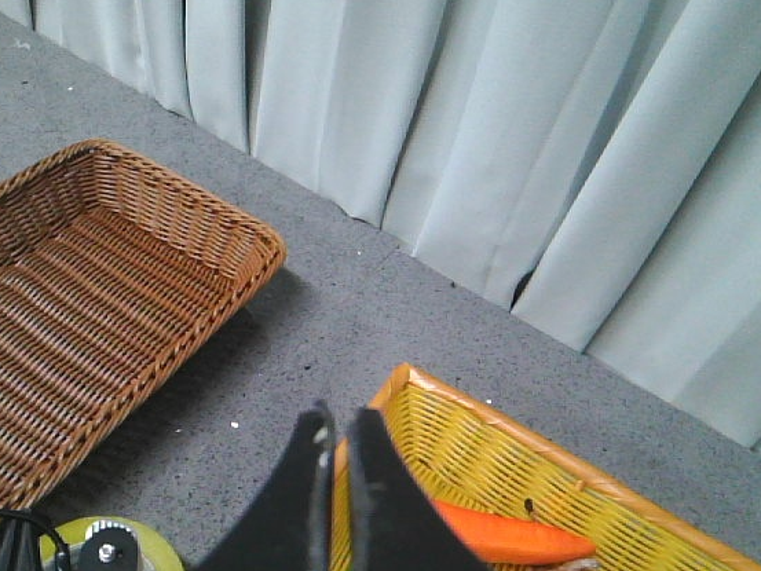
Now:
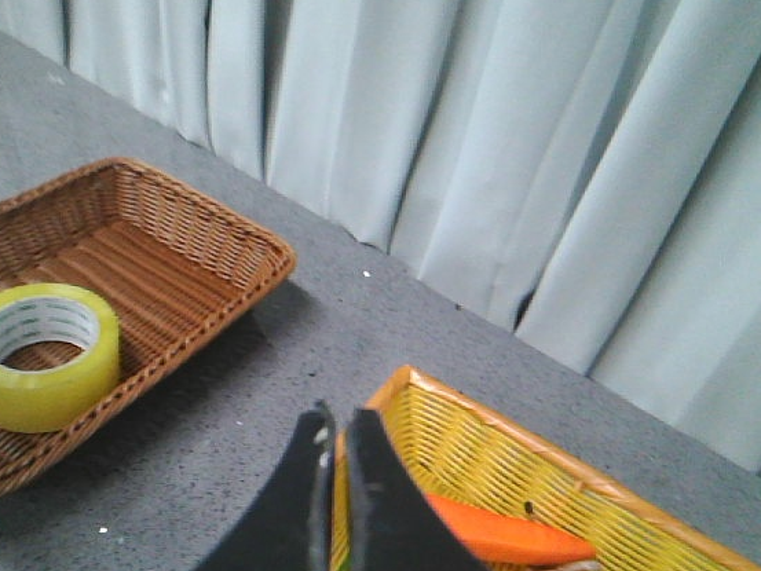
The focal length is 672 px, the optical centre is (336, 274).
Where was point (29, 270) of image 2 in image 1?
[6, 268]
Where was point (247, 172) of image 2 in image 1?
[230, 143]
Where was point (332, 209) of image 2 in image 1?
[321, 184]
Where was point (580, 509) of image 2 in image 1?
[580, 507]
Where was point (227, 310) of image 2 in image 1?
[218, 311]
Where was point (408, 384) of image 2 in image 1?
[407, 383]
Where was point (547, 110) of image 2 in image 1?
[547, 91]
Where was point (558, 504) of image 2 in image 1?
[558, 501]
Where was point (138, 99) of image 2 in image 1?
[111, 65]
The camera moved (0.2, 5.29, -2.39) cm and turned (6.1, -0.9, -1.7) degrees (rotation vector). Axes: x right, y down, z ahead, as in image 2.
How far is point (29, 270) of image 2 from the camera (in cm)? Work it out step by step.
Match in image 1: (6, 268)
Lens distortion: small
Without the rotation = (6, 268) rotated by (-6.1, 0.9, 1.7) degrees = (17, 330)
Disparity in y = 330 - 270 = 60 px
Pixels from centre = 330 - 274 = 56 px
Depth = (focal length × move down - pixels from centre × move ahead) / disparity = (672 × 5.29 - 56 × (-2.39)) / 60 = (3554.88 - (-133.84)) / 60 = 3688.72 / 60 = 61.5 cm
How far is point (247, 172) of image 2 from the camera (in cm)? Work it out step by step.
Match in image 1: (230, 143)
Lens distortion: small
Without the rotation = (230, 143) rotated by (-6.1, 0.9, 1.7) degrees = (245, 213)
Disparity in y = 213 - 172 = 41 px
Pixels from centre = 213 - 274 = -61 px
Depth = (focal length × move down - pixels from centre × move ahead) / disparity = (672 × 5.29 - (-61) × (-2.39)) / 41 = (3554.88 - 145.79) / 41 = 3409.09 / 41 = 83.1 cm
